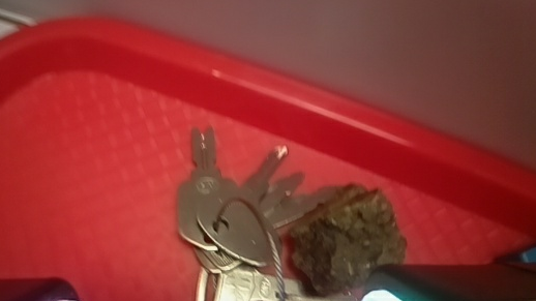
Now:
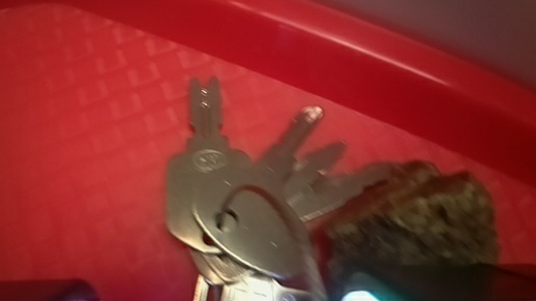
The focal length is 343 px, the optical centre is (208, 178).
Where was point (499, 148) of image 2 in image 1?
[416, 173]
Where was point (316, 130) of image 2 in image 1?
[283, 164]
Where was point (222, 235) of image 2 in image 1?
[218, 236]
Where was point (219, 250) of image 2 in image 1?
[216, 247]
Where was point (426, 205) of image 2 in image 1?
[350, 210]
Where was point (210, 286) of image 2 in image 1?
[209, 274]
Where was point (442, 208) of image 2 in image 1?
[359, 211]
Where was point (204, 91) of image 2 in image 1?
[203, 137]
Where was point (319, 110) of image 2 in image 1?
[285, 149]
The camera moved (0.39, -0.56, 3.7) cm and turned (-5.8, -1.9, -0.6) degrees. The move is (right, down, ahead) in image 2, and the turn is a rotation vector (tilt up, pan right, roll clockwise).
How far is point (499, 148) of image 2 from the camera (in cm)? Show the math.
In image 1: (416, 173)
Lens distortion: too large to triangulate
Estimated depth ≈ 9.1 cm
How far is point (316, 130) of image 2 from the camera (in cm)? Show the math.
In image 1: (283, 164)
Lens distortion: small
Without the rotation = (283, 164) rotated by (5.8, 1.9, 0.6) degrees = (296, 130)
Shift in x = 296 − 316 = -20 px
Pixels from centre = 296 − 208 = 88 px
Depth = (focal length × move right − pixels from centre × move ahead) / shift = (343 × 0.39 − 88 × 3.7) / (-20) = (133.77 − 325.6) / (-20) = -191.83 / (-20) = 9.6 cm
